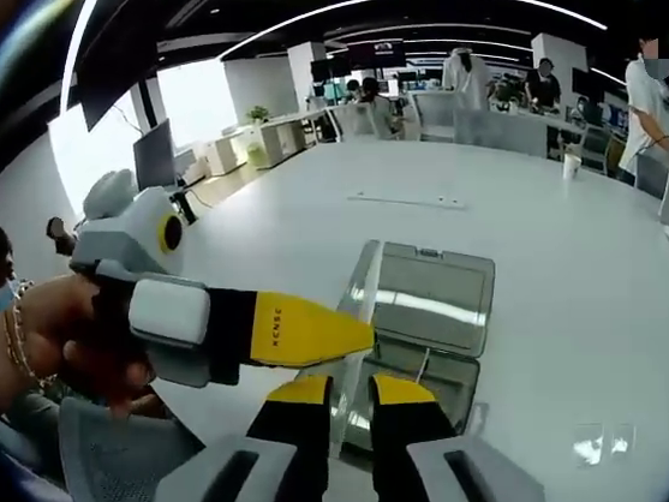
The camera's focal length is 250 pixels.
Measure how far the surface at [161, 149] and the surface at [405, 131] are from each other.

Roughly 216.1cm.

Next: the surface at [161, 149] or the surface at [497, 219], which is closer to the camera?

The surface at [497, 219].

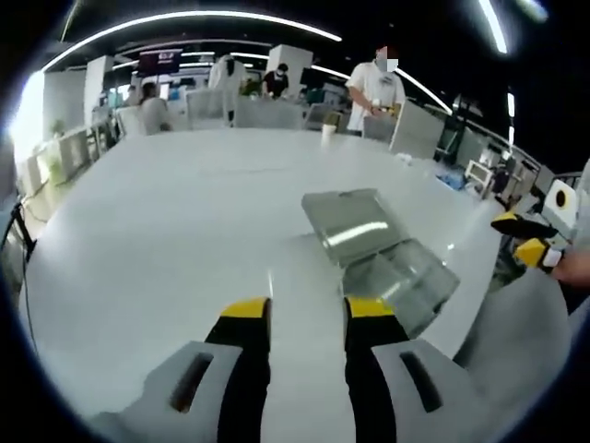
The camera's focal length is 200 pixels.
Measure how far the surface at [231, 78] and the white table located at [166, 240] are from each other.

Roughly 227.8cm.

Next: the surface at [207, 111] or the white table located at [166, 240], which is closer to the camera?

The white table located at [166, 240].

